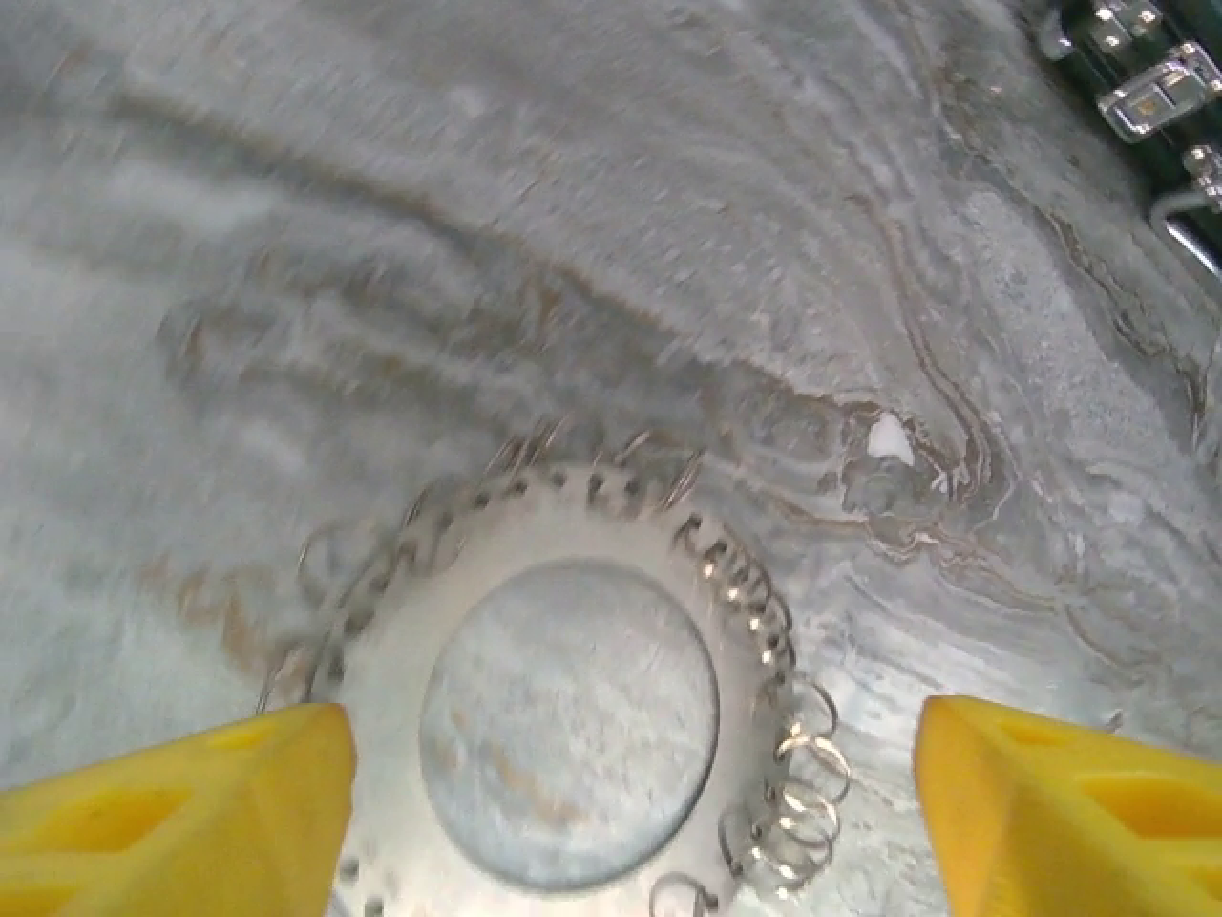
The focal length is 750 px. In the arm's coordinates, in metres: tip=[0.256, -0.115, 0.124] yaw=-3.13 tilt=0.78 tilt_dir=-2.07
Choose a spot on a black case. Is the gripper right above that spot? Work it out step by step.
Black case: pixel (1142, 58)
Spot straight below the gripper: (442, 681)
Offset right in the picture ≈ 0.268 m
Offset up in the picture ≈ 0.244 m
Picture right, in the arm's axes = (cos(yaw), sin(yaw)) = (cos(-3.13), sin(-3.13)) = (-1.000, -0.012)
Picture up, in the arm's axes = (-sin(yaw), cos(yaw)) = (0.012, -1.000)
Move = offset right · picture right + offset up · picture up = 0.268 · (-1.000, -0.012) + 0.244 · (0.012, -1.000) = (-0.265, -0.247) m
Goal = tip + move = (0.256, -0.115) + (-0.265, -0.247) = (-0.009, -0.362) m
Distance to move = √((-0.265)² + (-0.247)²) = 0.362 m
Lined up (within 0.02 m)? 0.362 ≥ 0.02, so no
